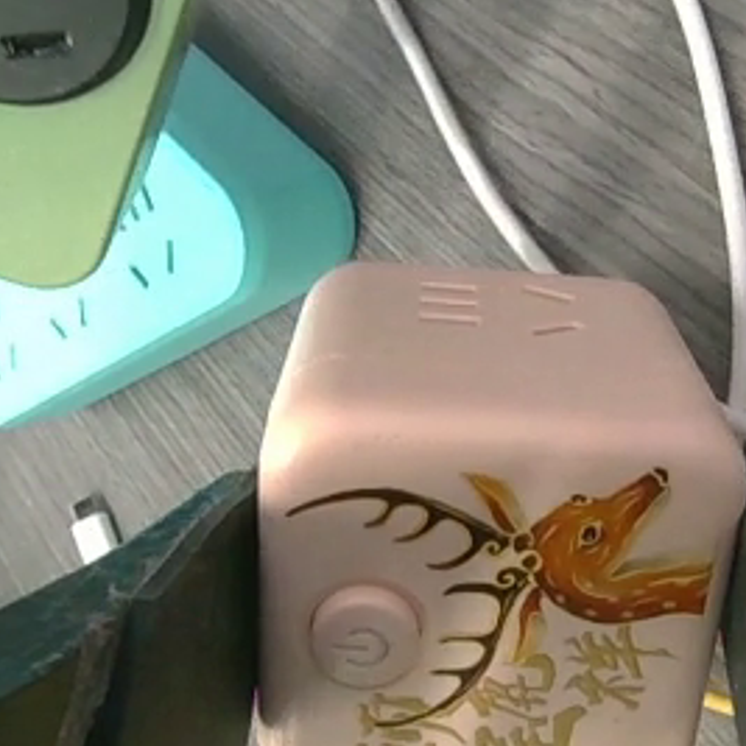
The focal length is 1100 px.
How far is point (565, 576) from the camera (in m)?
0.12
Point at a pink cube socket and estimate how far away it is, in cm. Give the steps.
Position in the image: (501, 512)
Opposite edges: (259, 526), (730, 560)
Apparent size = √((730 − 259)² + (560 − 526)²) = 472 px
Actual size ≈ 5.2 cm
Depth = focal length × actual size / apparent size = 1100 × 5.2 / 472 = 12.1 cm
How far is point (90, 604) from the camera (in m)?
0.10
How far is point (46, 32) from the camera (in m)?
0.14
